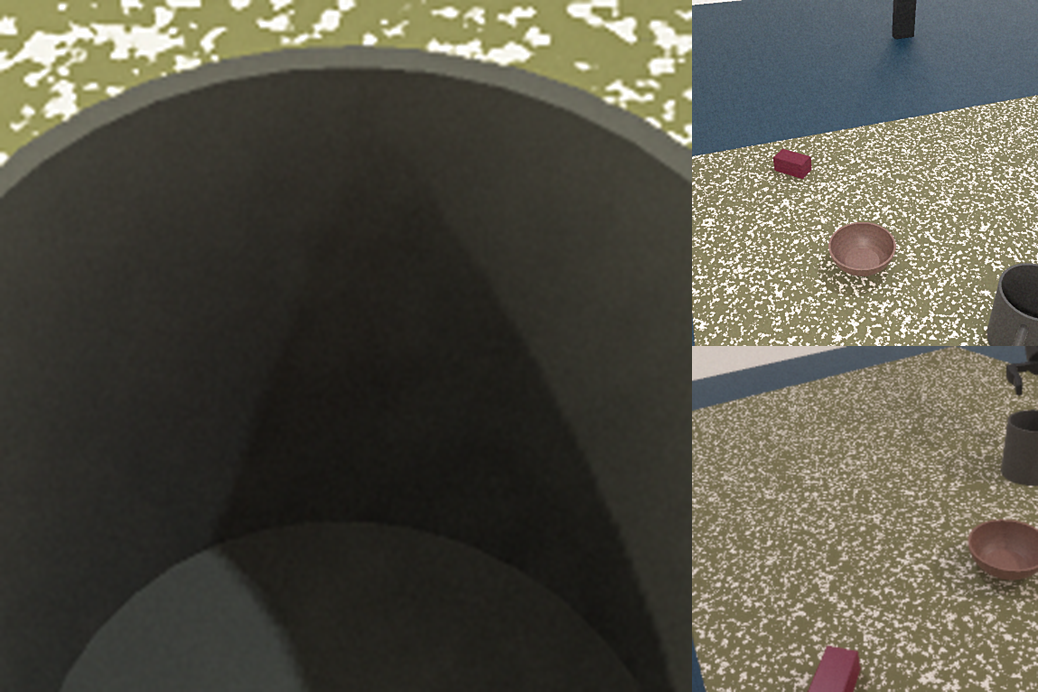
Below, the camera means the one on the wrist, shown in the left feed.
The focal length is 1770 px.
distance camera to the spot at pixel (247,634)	230 mm
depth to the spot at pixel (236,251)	192 mm
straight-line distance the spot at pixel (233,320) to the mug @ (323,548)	48 mm
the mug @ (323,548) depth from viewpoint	238 mm
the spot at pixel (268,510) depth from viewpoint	236 mm
